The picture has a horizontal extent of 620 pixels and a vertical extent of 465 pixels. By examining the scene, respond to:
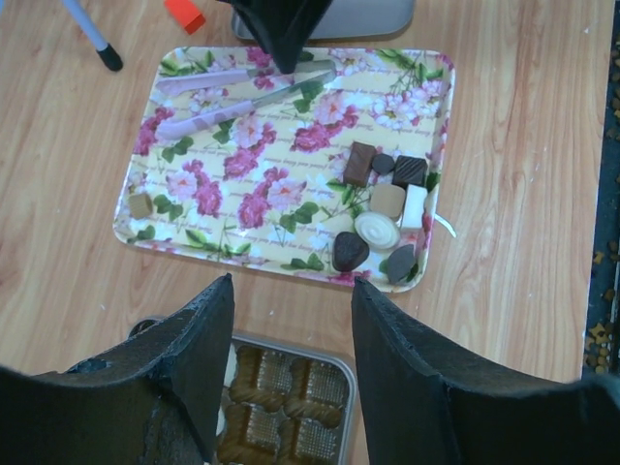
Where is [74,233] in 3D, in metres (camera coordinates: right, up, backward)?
(-0.248, -0.002, -0.431)

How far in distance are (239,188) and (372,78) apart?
0.159 meters

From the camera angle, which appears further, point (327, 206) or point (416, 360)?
point (327, 206)

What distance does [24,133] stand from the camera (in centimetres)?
48.2

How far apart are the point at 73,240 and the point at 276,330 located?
243 millimetres

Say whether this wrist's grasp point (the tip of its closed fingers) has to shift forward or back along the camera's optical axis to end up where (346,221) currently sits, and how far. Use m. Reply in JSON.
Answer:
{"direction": "forward", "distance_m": 0.212}

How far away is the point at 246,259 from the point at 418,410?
1.026 feet

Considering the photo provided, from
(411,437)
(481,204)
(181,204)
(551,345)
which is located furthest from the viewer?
(181,204)

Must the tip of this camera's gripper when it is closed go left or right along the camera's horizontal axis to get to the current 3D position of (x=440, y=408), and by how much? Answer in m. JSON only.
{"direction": "right", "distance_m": 0.025}

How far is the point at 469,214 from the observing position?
0.344m

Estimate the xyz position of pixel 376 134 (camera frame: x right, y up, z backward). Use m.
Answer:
(0.058, 0.087, -0.374)

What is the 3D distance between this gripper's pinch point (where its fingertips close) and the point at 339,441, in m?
0.179

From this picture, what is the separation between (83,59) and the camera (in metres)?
0.487

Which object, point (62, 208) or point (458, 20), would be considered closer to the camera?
point (458, 20)

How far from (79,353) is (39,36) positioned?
1.318 ft

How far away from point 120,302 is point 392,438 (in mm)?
372

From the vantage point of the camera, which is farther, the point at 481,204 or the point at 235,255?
the point at 235,255

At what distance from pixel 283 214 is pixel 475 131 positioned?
17.9 centimetres

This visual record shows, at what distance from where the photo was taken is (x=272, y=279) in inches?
14.52

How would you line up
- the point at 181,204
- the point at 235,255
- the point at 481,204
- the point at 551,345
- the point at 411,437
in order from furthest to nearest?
the point at 181,204 → the point at 235,255 → the point at 481,204 → the point at 551,345 → the point at 411,437

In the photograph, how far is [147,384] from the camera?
6.0 centimetres

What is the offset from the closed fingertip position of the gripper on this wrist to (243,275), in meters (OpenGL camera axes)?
(-0.054, -0.020, -0.227)

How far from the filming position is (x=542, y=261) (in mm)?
323

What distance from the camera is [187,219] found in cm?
39.9

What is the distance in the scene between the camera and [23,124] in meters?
0.486

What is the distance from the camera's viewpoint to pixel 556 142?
1.120ft

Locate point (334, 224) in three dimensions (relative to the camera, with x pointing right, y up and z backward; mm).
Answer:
(21, 7, -363)
